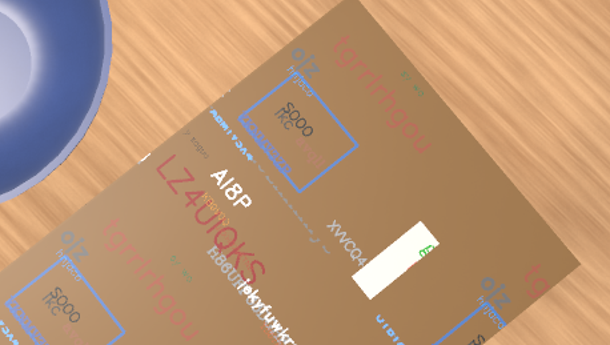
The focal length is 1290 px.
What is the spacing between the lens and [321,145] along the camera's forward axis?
20.57 inches

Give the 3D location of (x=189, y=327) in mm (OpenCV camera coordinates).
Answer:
(-46, 61, 514)

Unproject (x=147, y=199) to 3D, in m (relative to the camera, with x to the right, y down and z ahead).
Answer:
(-0.064, 0.011, 0.521)

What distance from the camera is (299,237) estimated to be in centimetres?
51.8

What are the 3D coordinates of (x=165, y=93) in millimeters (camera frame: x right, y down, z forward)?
(-58, -33, 539)

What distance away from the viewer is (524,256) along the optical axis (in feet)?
1.690

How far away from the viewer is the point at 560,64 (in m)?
0.537

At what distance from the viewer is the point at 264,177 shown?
52.1 centimetres

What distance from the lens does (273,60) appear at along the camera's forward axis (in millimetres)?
527

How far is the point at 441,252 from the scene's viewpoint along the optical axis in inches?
20.32

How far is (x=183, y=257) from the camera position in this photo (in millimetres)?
518

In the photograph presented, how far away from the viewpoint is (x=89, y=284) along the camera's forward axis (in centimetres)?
51.7
